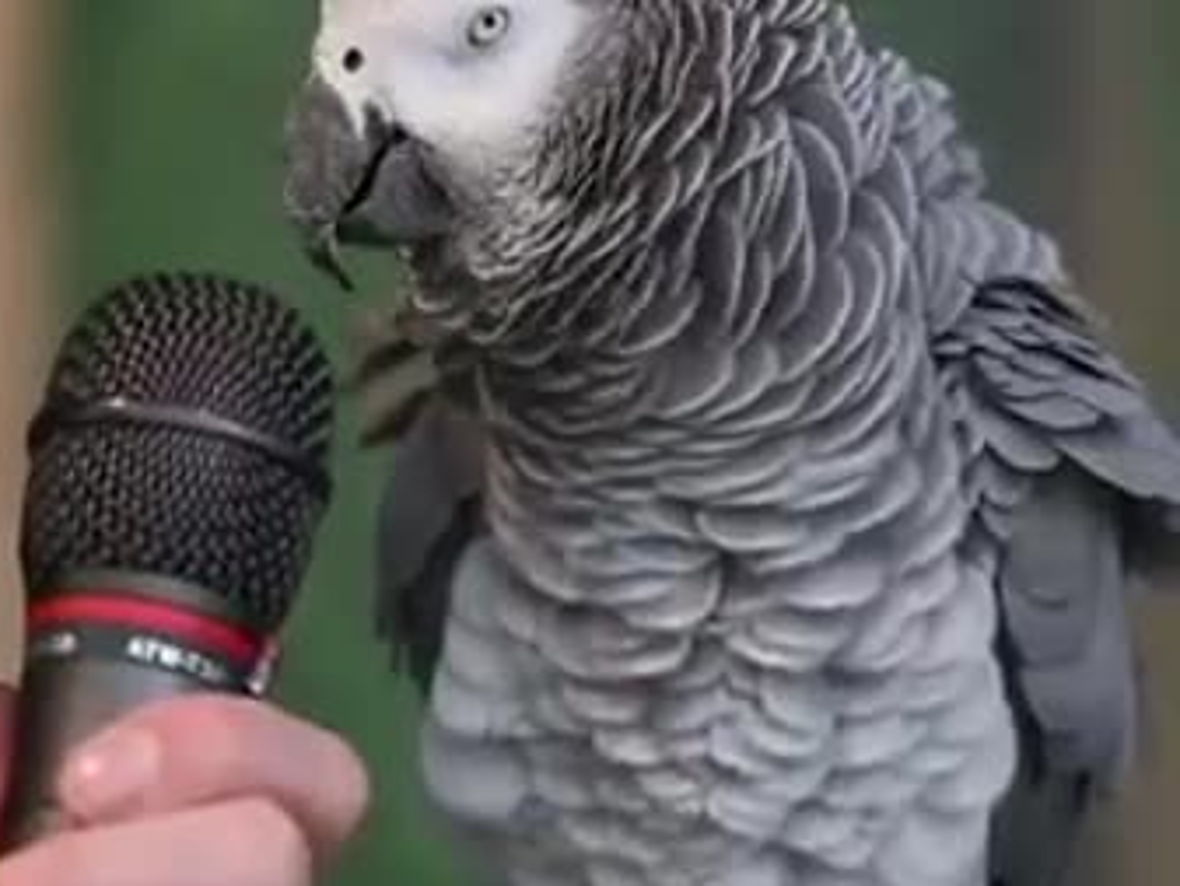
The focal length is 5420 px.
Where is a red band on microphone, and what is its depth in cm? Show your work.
Position in the image: (152, 621)
Endpoints: (36, 604), (260, 642)
Apparent span = √((260 - 36)² + (642 - 604)²) = 227 px
Actual span ≈ 3.7 cm
Distance from the camera = focal length · actual span / apparent span = 5420 · 3.7 / 227 = 88.3 cm
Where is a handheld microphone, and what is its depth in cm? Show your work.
Position in the image: (166, 513)
Endpoints: (26, 842), (243, 288)
Apparent span = √((243 - 26)² + (842 - 288)²) = 595 px
Actual span ≈ 9.8 cm
Distance from the camera = focal length · actual span / apparent span = 5420 · 9.8 / 595 = 89.3 cm
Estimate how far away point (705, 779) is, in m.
1.061
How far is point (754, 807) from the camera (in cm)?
106.2
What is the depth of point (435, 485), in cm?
110.5
